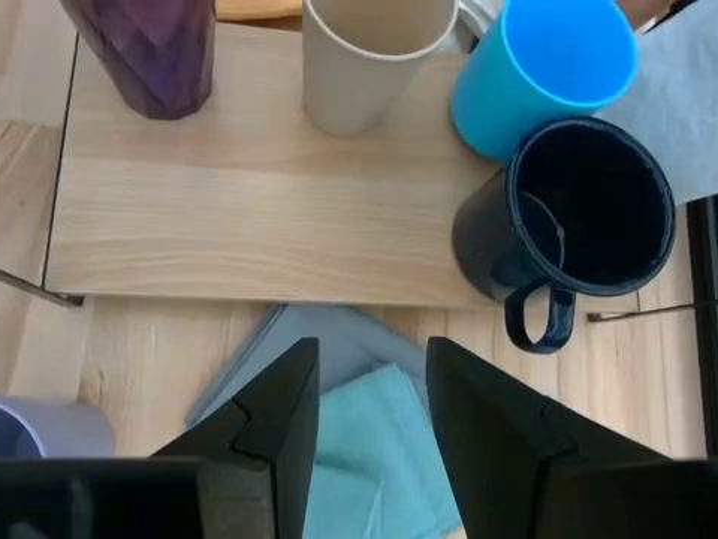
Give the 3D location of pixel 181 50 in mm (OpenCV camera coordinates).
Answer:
(-93, -115, 250)

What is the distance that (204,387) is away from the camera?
0.330m

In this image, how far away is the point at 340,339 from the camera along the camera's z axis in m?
0.348

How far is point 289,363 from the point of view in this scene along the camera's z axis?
0.295 feet

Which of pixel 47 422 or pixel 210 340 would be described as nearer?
pixel 47 422

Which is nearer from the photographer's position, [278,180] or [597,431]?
[597,431]

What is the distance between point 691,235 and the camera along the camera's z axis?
0.450 meters

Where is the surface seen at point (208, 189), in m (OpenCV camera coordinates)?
(-0.098, -0.052, 0.312)

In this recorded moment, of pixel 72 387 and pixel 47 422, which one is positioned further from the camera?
pixel 72 387

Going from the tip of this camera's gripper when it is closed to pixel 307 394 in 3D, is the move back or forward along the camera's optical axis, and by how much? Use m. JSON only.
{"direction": "back", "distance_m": 0.029}

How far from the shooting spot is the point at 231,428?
0.212 feet

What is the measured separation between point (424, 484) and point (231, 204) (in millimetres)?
230

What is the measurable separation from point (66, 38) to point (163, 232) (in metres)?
0.192

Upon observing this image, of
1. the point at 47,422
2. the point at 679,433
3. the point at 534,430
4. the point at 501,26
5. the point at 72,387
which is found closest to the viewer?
the point at 534,430

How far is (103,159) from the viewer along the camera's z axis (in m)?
0.301

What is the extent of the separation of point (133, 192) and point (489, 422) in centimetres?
28.7

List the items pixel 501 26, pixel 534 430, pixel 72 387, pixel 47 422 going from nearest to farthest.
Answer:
1. pixel 534 430
2. pixel 47 422
3. pixel 501 26
4. pixel 72 387

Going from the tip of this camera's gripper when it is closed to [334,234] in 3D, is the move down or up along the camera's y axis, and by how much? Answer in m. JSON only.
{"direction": "up", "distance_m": 0.043}

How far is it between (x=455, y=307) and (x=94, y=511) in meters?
0.312

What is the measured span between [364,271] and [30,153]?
25.1 cm

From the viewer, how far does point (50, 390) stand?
30.7cm

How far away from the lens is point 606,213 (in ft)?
1.020

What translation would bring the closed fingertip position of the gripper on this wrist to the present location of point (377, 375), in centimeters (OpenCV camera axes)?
(0.8, 5.4, 22.7)

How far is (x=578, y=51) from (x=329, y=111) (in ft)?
0.524

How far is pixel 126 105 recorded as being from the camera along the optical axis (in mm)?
313

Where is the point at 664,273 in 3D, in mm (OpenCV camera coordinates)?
(267, 3, 437)

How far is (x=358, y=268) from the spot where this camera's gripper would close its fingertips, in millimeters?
216
